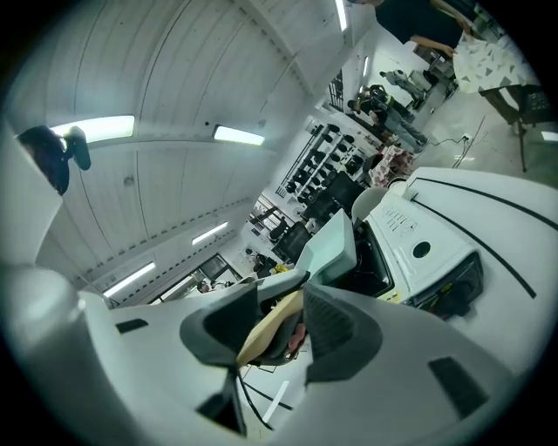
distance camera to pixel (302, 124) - 122.3 in
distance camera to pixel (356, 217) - 30.4 in
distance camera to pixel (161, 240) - 83.3 in
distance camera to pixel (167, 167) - 59.5 in
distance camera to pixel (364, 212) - 28.7 in
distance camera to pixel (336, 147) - 98.7 in
